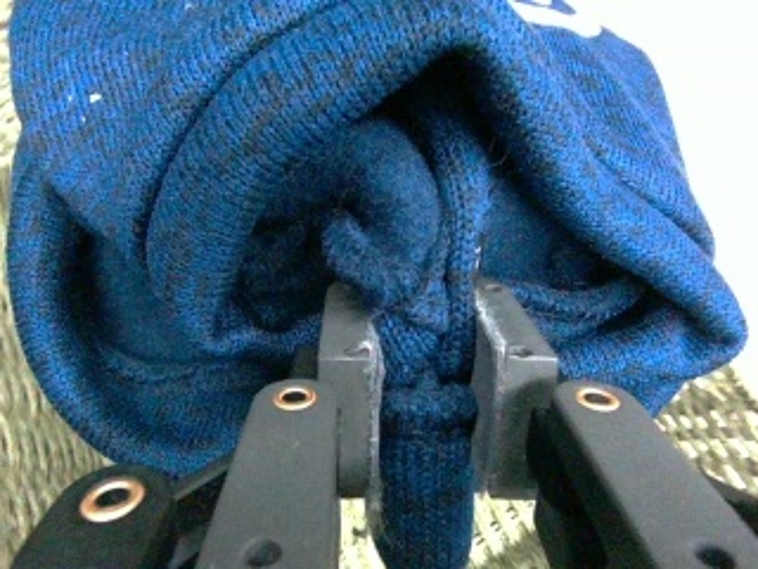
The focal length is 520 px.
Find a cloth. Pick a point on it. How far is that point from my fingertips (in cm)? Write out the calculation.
Where the fingertips would meet: pixel (413, 318), depth ≈ 11.4 cm
Cloth: pixel (280, 148), depth ≈ 7.5 cm
Forward = object depth - fingertip depth = 7.5 - 11.4 = -3.9 cm
Right of the fingertips ≈ -2.3 cm
Down from the fingertips ≈ -2.7 cm
Total distance = sqrt(forward^2 + right^2 + down^2) = sqrt((-3.9)^2 + (-2.3)^2 + (-2.7)^2) = 5.3 cm
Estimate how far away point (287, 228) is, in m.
0.094
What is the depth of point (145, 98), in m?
0.082
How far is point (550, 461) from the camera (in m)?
0.071
